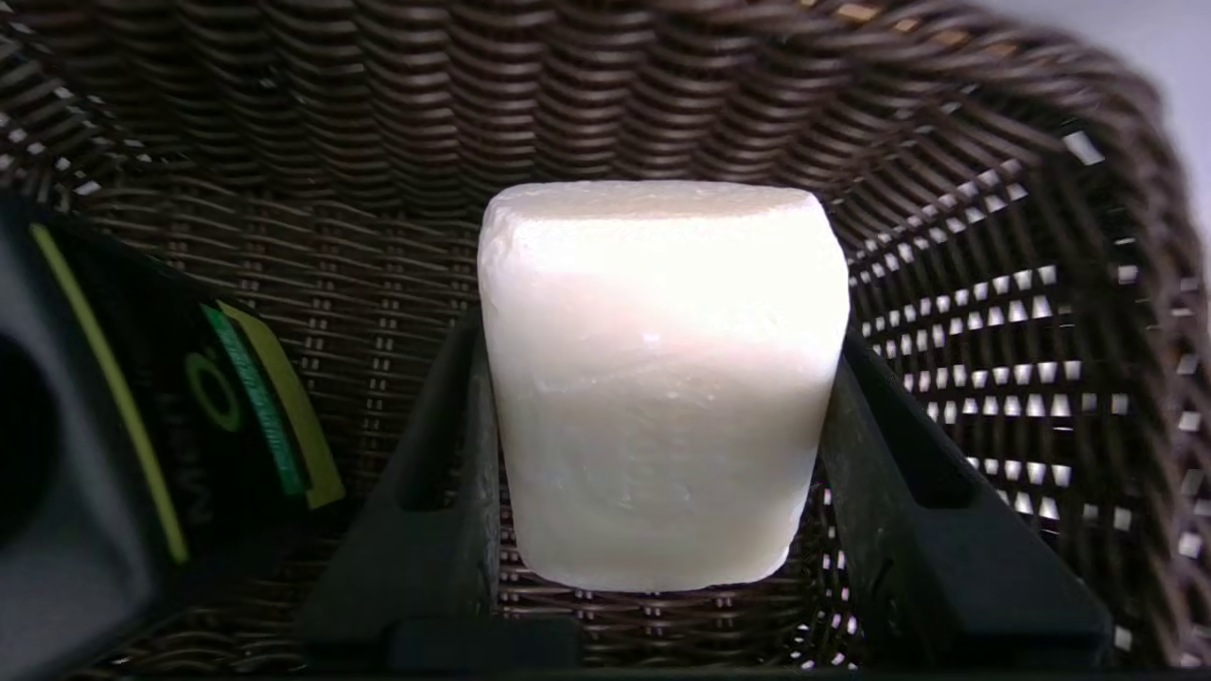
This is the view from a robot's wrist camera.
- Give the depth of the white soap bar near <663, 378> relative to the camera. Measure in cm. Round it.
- 11 cm
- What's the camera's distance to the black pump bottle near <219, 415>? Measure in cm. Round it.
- 12 cm
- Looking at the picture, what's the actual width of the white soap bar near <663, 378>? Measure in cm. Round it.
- 6 cm
